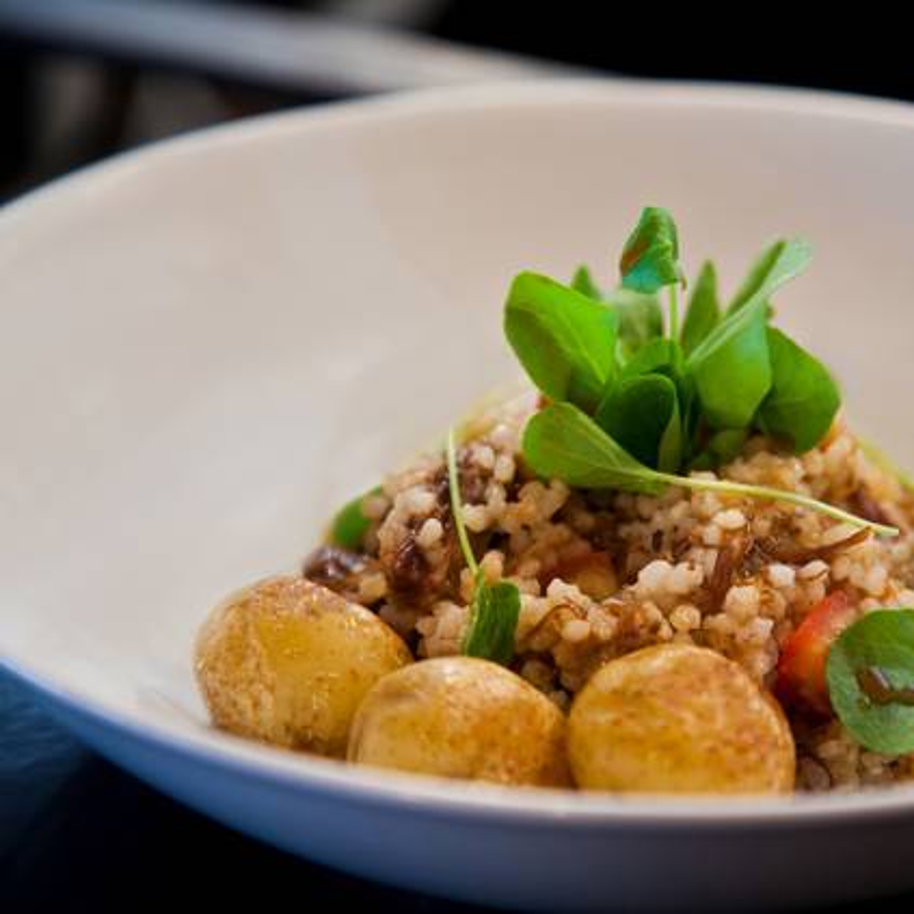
Operator: Looking at the herb garnish located at (666, 372), how wide is it (cm)? Digits only.
Robot: 5.1
Operator: Compute the real length of the small round potato located at (679, 727). Report lengths in cm. Digits only.
Robot: 2.9
Operator: Okay, and how long is the watercress sprig located at (627, 474) (cm)? Digits only.
Robot: 5.6
